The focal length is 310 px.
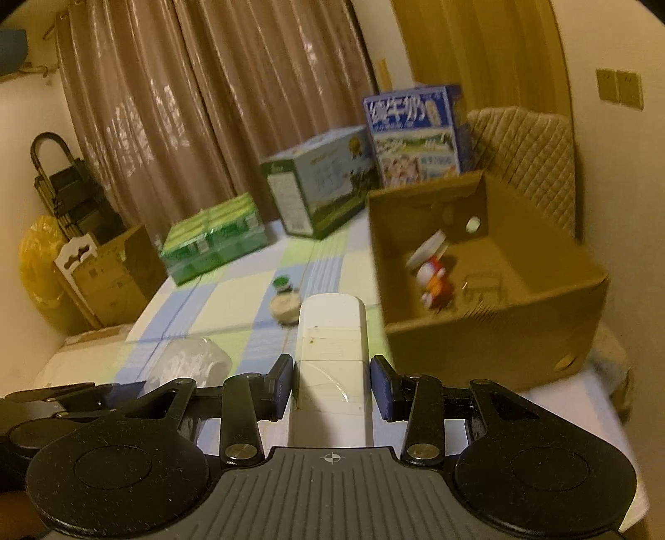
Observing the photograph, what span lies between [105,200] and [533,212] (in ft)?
7.709

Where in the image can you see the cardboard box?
[490,332]

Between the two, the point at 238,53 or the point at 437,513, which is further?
the point at 238,53

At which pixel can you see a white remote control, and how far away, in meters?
(331, 344), 0.148 meters

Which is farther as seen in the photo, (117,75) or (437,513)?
(117,75)

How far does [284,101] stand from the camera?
1.370 meters

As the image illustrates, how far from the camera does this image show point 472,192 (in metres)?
0.478

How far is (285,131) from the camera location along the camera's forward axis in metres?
1.481

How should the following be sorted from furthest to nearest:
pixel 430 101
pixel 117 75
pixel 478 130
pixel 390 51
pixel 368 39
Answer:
1. pixel 117 75
2. pixel 368 39
3. pixel 390 51
4. pixel 478 130
5. pixel 430 101

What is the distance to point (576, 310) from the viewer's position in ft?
0.688

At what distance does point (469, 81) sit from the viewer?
0.624 m

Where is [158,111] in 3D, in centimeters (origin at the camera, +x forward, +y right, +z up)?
(136.9, -99.9, 101.2)

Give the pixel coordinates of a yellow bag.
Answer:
(39, 265)

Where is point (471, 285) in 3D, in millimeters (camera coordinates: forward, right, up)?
(440, 210, 3)

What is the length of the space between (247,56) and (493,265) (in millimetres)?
1593

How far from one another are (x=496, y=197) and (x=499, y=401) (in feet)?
1.509

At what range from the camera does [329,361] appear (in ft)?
0.463

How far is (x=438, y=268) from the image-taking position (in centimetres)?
42.7

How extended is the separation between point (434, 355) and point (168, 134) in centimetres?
184.3

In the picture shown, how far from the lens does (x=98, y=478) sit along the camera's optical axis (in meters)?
0.038
